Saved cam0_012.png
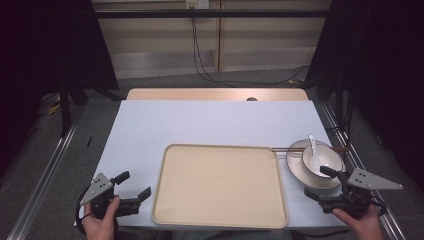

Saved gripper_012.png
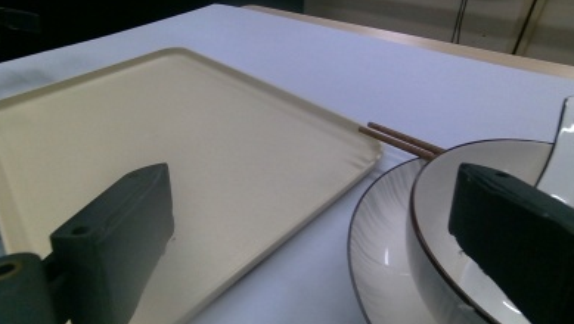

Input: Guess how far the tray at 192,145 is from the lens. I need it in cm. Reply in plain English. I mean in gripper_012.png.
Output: It's about 30 centimetres away.
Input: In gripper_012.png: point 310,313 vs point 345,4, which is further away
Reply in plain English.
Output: Farther: point 345,4
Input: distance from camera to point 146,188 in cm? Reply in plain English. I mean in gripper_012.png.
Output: Estimated at 8 centimetres.
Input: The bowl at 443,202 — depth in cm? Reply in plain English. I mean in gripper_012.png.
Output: I'd estimate 15 centimetres.
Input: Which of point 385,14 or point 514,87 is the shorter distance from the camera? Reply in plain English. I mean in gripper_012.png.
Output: Point 514,87, I think.
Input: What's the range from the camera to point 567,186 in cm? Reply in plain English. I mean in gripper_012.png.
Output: Roughly 15 centimetres from the viewpoint.
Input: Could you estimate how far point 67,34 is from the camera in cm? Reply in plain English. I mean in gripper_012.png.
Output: 67 centimetres from the camera.
